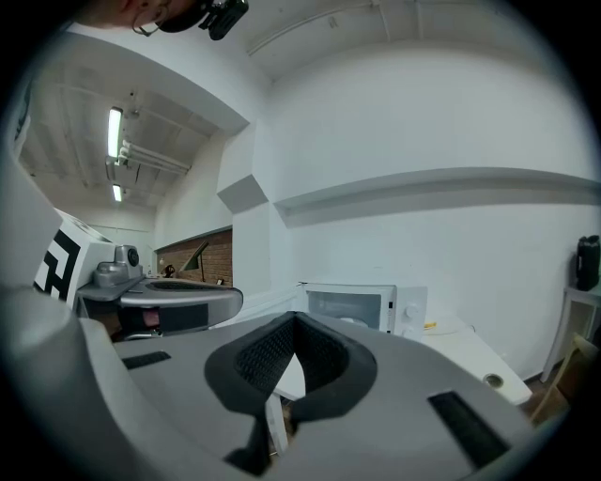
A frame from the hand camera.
Estimate depth: pixel 344,247.
31.6 inches
Give me the direct distance from pixel 374,278 to pixel 344,247.
9.5 inches
Compute the norm of the vector from pixel 200,226 to pixel 368,152.
69.6 inches
How far from pixel 256,141 is pixel 313,169?
17.5 inches
